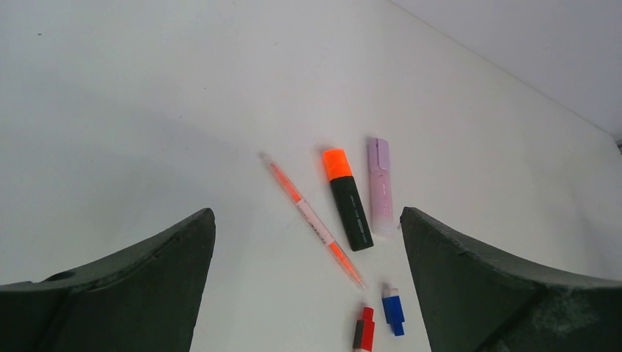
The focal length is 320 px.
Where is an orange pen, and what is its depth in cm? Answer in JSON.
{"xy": [307, 213], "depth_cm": 30.1}
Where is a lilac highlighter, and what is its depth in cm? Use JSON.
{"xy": [383, 225], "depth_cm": 32.6}
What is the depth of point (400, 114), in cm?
43.6
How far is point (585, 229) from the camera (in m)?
0.521
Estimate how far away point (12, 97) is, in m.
0.233
